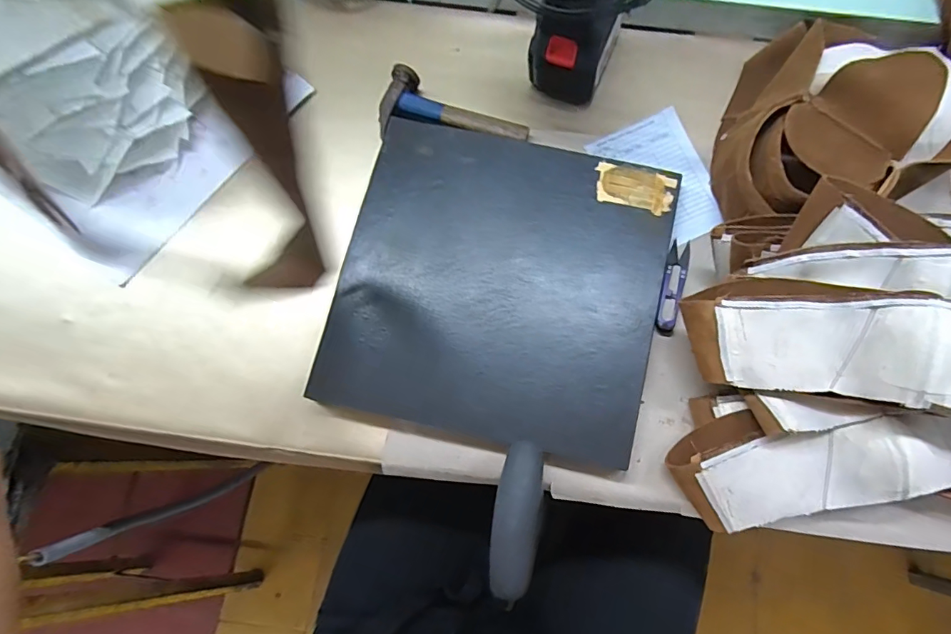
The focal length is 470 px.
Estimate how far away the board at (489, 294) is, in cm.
46.6
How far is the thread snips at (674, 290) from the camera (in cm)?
47.5
